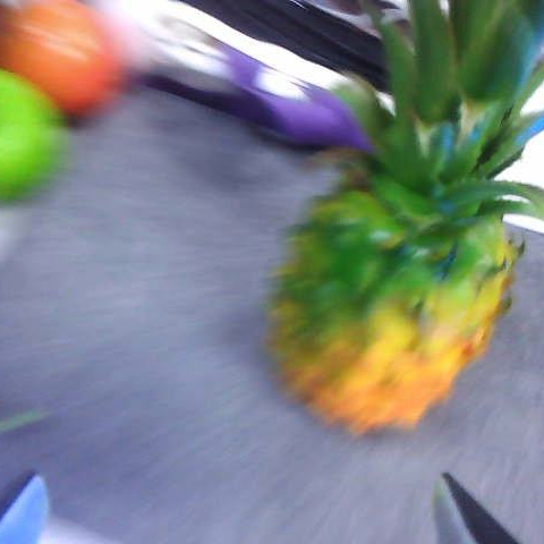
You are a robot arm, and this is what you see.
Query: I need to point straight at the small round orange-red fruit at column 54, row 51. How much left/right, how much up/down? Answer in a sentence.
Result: The move is 0.139 m left and 0.044 m up.
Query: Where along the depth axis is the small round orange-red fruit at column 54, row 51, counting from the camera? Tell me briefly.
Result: 0.326 m or so.
